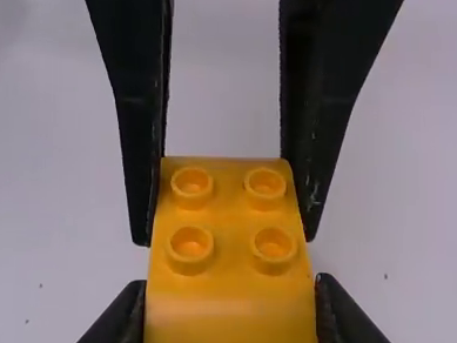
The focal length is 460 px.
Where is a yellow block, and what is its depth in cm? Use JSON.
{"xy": [229, 305], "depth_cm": 8.5}
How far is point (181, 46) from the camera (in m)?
0.373
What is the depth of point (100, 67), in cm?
36.4
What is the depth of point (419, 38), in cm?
37.1
